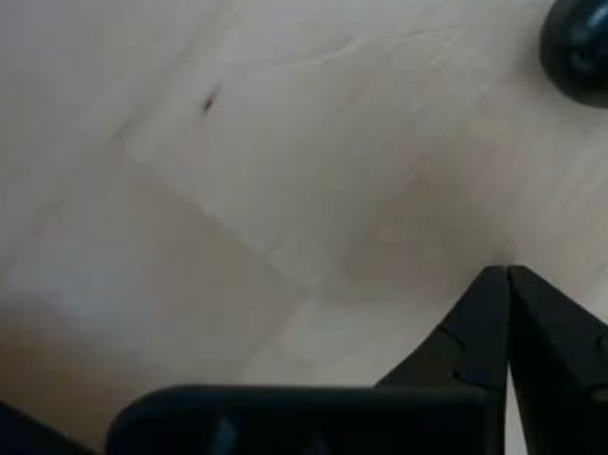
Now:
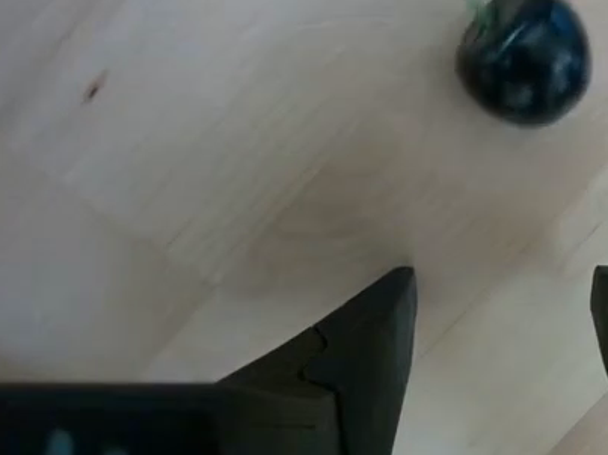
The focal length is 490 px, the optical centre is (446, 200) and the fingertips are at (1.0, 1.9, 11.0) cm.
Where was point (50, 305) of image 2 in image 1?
[159, 307]
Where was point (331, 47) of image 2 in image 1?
[429, 57]
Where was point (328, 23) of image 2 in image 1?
[426, 33]
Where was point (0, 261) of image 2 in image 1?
[119, 264]
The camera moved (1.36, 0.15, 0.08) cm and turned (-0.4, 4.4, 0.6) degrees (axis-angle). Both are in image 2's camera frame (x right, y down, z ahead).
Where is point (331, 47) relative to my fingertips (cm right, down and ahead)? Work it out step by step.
In image 1: (429, 57)
Lens distortion: small
Corrected for the turn = (429, 57) rotated by (0.4, -4.4, -0.6) degrees = (390, 53)
Parallax in x = 390 - 331 = 59 px
Pixels from centre = 390 - 446 = -56 px
Depth = (focal length * move right - pixels from centre * move ahead) / parallax = (490 * 1.36 - (-56) * 0.08) / 59 = (666.4 - (-4.48)) / 59 = 670.88 / 59 = 11.4 cm
Right of the camera = (x - centre x) * depth / focal length = (331 - 446) * 11.4 / 490 = -2.7 cm
Down from the camera = (y - centre y) * depth / focal length = (47 - 200) * 11.4 / 490 = -3.6 cm
Offset = (right, down, depth) - fingertips = (-2.7, -3.6, 11.4) - (1.0, 1.9, 11.0) = (-3.7, -5.5, 0.4) cm
If I closed now, would that point be between the fingertips? no
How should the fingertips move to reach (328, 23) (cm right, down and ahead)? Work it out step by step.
In image 1: (426, 33)
Lens distortion: small
Corrected for the turn = (426, 33) rotated by (0.4, -4.4, -0.6) degrees = (386, 29)
Parallax in x = 386 - 328 = 58 px
Pixels from centre = 386 - 446 = -60 px
Depth = (focal length * move right - pixels from centre * move ahead) / parallax = (490 * 1.36 - (-60) * 0.08) / 58 = (666.4 - (-4.8)) / 58 = 671.2 / 58 = 11.6 cm
Right of the camera = (x - centre x) * depth / focal length = (328 - 446) * 11.6 / 490 = -2.8 cm
Down from the camera = (y - centre y) * depth / focal length = (23 - 200) * 11.6 / 490 = -4.2 cm
Offset = (right, down, depth) - fingertips = (-2.8, -4.2, 11.6) - (1.0, 1.9, 11.0) = (-3.8, -6.1, 0.6) cm
If I closed now, would that point be between the fingertips? no
